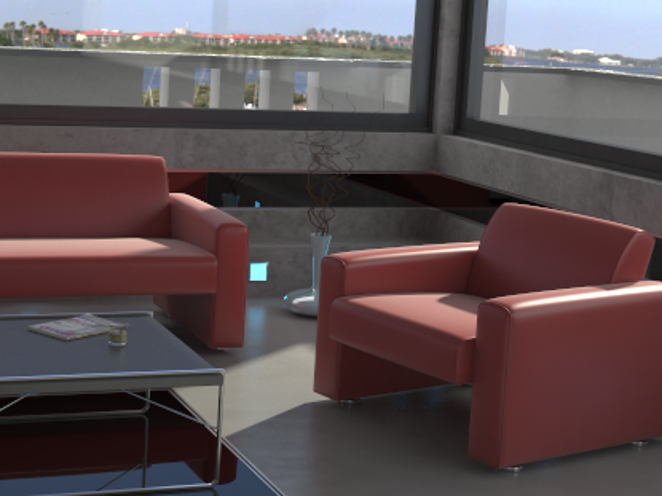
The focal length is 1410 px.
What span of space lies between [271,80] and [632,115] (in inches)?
91.5

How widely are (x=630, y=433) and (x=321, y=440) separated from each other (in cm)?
126

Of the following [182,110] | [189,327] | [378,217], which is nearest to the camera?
[189,327]

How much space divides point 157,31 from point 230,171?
3.15 feet

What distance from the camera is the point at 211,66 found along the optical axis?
8570mm

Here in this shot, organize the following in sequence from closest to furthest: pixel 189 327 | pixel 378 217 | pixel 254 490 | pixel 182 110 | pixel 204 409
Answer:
1. pixel 254 490
2. pixel 204 409
3. pixel 189 327
4. pixel 182 110
5. pixel 378 217

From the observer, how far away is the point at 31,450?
5403 mm

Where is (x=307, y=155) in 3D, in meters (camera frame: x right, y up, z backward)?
(-0.15, 0.57, -8.76)

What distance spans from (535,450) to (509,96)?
3529 millimetres

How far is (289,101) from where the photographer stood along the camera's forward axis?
8.82 m

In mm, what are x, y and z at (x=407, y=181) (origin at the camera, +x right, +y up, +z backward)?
(485, 430, -9071)

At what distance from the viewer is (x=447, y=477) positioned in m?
5.45

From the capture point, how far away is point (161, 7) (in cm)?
838

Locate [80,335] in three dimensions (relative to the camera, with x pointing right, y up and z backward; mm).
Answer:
(-967, -339, -5439)

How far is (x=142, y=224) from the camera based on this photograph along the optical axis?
7.49 m

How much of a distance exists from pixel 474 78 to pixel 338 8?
0.97m

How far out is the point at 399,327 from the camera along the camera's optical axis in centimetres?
572

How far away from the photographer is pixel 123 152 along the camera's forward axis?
8.30 m

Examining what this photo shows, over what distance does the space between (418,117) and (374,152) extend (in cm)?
42

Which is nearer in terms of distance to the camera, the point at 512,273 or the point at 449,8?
the point at 512,273

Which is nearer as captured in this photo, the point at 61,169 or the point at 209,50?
the point at 61,169

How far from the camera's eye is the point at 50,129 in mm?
8099

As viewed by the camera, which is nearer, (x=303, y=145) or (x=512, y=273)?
(x=512, y=273)
